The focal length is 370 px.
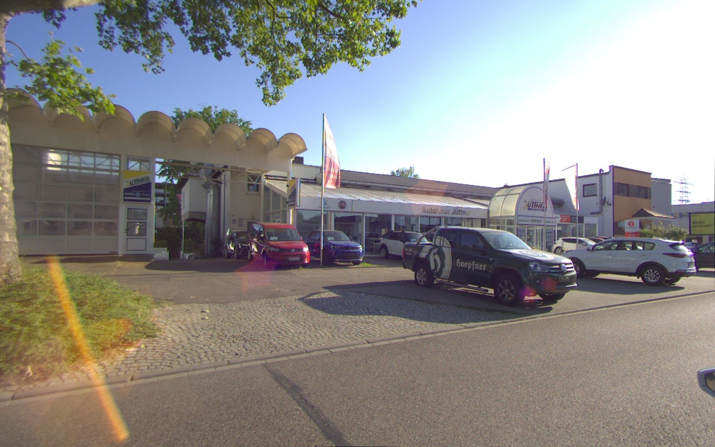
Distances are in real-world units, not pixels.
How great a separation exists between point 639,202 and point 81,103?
50141 millimetres

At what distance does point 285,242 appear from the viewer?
1473cm

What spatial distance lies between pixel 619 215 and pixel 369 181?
2836cm

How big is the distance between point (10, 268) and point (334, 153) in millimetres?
12944

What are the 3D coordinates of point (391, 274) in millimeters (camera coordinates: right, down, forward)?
(1119, 1643, 13050)

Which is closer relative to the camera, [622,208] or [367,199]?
[367,199]

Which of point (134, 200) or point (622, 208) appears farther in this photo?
point (622, 208)

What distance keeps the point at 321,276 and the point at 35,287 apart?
767 cm

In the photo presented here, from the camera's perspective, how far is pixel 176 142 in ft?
56.1

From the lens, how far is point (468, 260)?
958cm

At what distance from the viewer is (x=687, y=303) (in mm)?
9118

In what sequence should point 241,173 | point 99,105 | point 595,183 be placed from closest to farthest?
point 99,105 → point 241,173 → point 595,183

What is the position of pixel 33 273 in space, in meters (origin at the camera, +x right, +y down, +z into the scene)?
(-4.53, 0.63, 5.08)

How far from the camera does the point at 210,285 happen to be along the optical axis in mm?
9571

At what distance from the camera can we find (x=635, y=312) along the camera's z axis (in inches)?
296

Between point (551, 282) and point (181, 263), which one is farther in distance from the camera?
point (181, 263)

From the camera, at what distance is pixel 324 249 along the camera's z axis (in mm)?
16314

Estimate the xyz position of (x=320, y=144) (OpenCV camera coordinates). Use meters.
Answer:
(-1.73, -3.42, 15.90)

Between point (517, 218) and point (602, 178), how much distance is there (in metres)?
20.1

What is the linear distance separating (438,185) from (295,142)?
57.5 feet

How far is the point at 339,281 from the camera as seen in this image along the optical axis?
10.9 metres

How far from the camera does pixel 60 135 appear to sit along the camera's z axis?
49.1ft

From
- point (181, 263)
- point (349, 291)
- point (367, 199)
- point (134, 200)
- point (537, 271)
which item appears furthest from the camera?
point (367, 199)
